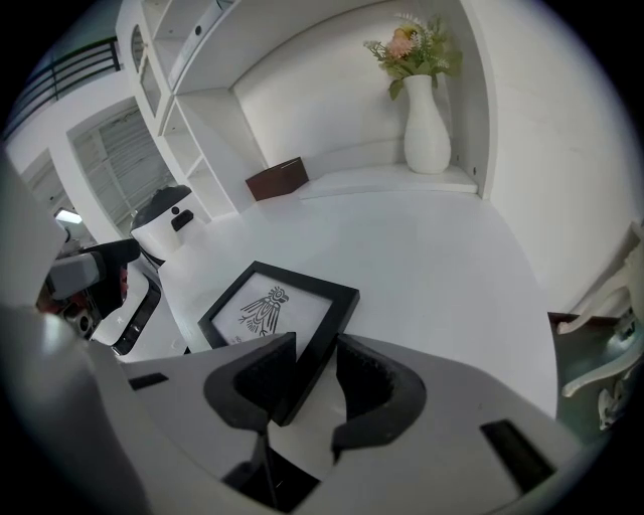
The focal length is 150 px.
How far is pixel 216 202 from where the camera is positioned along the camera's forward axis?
0.674 metres

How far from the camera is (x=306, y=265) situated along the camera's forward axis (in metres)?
0.196

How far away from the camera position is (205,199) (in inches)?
24.51

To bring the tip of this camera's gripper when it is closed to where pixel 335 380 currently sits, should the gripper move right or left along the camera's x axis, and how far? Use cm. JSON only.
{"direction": "right", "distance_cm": 1.8}

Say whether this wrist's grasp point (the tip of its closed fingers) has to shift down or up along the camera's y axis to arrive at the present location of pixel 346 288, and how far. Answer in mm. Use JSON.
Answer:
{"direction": "up", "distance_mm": 28}

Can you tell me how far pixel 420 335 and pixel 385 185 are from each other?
0.287 m

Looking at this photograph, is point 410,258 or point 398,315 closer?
point 398,315

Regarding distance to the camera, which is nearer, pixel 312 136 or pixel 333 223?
pixel 333 223

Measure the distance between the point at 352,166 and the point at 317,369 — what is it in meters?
0.541

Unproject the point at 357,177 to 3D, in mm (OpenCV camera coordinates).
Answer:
(101, -218, 368)

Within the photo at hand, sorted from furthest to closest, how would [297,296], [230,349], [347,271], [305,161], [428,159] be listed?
[305,161], [428,159], [347,271], [297,296], [230,349]

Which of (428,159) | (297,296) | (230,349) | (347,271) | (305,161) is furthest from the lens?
(305,161)

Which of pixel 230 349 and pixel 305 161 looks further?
pixel 305 161

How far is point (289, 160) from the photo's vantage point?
0.543 metres

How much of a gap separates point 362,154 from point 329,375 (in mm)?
541

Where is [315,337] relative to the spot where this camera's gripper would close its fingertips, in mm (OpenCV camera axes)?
(4, 10, 9)

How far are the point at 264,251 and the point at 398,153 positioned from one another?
45.6 cm

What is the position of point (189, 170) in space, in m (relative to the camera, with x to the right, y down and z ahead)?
(-0.615, -0.422, 0.525)

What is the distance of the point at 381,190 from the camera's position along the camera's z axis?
290 millimetres

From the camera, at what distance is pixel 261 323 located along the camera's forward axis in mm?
135

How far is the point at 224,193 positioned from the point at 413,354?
0.652 meters

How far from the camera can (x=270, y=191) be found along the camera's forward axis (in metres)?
0.526

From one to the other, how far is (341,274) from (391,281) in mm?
54

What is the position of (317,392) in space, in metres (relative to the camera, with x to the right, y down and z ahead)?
(-0.001, 0.096, 0.088)

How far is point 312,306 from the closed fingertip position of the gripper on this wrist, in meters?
0.029

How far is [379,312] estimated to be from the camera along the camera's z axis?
12.1 cm

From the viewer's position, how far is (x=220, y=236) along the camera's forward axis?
424mm
